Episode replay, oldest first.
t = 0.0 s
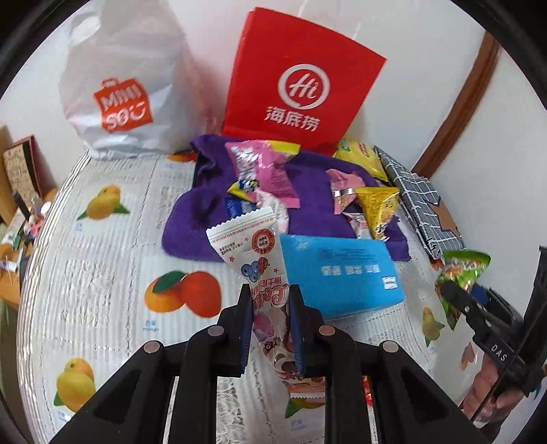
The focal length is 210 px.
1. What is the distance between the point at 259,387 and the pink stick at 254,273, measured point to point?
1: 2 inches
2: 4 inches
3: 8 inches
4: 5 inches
4
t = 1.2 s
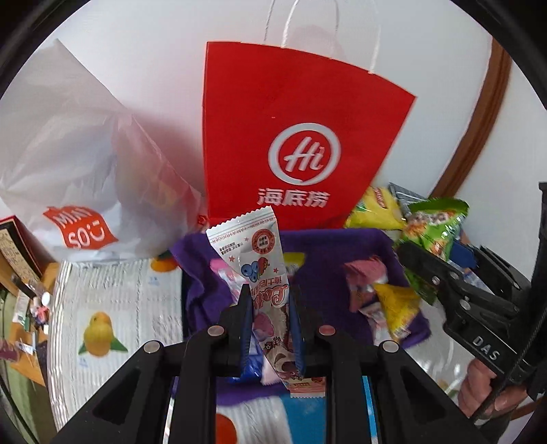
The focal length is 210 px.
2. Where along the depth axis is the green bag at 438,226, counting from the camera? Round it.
5 inches
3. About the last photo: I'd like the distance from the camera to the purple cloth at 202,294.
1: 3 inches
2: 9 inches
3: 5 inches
2
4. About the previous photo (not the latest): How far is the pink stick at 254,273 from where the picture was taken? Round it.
4 inches
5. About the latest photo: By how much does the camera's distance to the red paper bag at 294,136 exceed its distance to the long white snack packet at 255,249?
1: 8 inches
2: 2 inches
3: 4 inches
3
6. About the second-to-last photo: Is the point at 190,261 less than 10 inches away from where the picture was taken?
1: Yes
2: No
1
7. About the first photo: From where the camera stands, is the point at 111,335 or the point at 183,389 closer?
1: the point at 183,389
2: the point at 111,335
1
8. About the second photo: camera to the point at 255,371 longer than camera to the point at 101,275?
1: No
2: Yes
1
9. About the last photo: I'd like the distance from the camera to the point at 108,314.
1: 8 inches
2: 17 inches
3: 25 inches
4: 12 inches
1
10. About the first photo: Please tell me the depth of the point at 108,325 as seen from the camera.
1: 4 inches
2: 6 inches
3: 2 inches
2
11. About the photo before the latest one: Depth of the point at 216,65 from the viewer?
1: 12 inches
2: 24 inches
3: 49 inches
1
